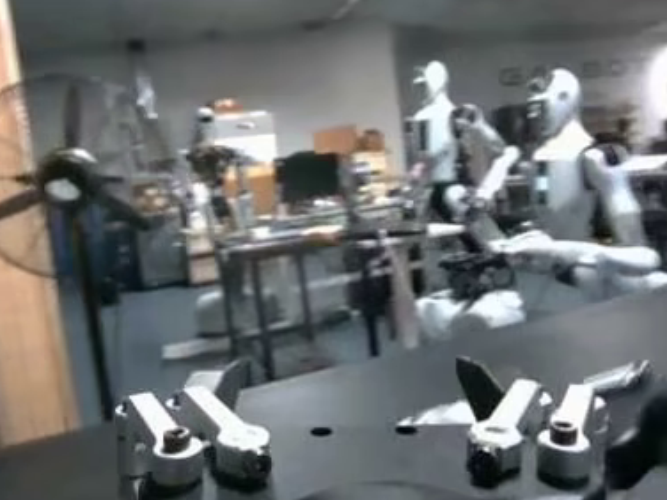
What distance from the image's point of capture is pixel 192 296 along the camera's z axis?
5324mm

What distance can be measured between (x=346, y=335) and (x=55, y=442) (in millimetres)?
3084

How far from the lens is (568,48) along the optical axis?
716.7 cm

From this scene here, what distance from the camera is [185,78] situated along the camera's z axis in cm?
714.8

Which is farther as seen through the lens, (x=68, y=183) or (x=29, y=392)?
(x=29, y=392)

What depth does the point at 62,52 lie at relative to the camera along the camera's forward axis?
697.4 cm

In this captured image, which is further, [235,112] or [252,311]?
[235,112]

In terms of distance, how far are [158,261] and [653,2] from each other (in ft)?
21.282

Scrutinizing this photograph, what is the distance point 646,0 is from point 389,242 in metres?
6.913

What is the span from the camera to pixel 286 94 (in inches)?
290.86

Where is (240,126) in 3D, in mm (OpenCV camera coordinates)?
(-1103, -1455, 6849)

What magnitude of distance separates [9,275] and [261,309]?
99.6 cm

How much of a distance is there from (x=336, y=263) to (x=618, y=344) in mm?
3983

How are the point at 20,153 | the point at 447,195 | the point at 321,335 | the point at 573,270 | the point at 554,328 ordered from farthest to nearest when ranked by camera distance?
the point at 321,335, the point at 447,195, the point at 573,270, the point at 20,153, the point at 554,328

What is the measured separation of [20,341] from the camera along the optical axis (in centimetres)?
174.6

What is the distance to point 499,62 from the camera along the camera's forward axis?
288.91 inches

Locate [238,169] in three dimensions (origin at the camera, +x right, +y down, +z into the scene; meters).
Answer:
(-0.694, -0.589, 4.242)

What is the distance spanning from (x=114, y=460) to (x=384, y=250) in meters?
1.252

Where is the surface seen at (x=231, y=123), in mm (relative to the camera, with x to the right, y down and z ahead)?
(-1203, -1490, 6816)

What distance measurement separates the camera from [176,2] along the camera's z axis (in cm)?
620.1

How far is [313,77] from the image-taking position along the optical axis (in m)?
7.431

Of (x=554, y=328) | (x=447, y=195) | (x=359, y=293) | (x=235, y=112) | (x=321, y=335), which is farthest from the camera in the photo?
(x=235, y=112)

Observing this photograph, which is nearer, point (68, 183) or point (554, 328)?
point (554, 328)
